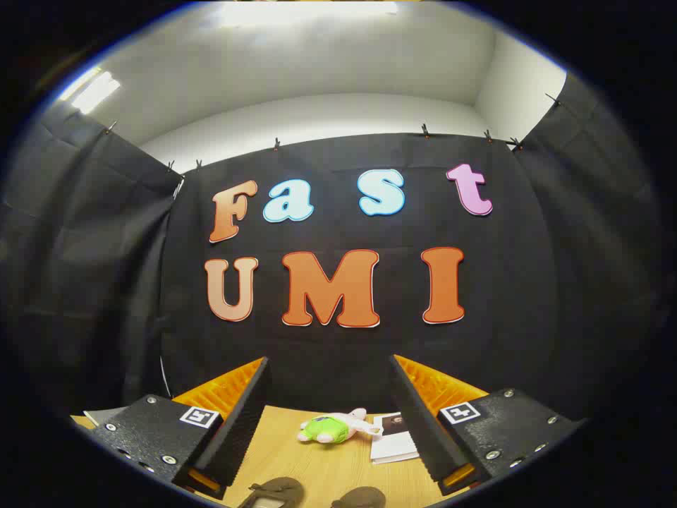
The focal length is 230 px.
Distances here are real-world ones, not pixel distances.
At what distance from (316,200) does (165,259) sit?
89.9 centimetres

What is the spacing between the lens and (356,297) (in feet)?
2.629

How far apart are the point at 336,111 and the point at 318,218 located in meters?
1.435

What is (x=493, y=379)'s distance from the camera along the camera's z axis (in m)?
0.601

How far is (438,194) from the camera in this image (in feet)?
2.861

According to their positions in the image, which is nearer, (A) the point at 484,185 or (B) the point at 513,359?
(B) the point at 513,359

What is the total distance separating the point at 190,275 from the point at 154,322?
1.172 ft

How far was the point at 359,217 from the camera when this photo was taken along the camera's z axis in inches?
35.27

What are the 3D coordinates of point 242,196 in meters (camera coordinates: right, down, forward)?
(-0.475, -0.333, 1.051)

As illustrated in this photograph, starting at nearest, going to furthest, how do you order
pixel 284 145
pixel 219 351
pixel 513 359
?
pixel 513 359 < pixel 219 351 < pixel 284 145

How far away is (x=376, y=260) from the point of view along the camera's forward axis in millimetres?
829

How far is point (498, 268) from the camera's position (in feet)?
2.413

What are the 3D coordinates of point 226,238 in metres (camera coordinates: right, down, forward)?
(-0.523, -0.086, 0.990)

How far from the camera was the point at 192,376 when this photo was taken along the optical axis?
2.625ft

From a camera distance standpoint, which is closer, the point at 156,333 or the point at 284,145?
the point at 156,333

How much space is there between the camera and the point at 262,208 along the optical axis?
39.24 inches

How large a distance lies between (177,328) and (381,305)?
978 mm
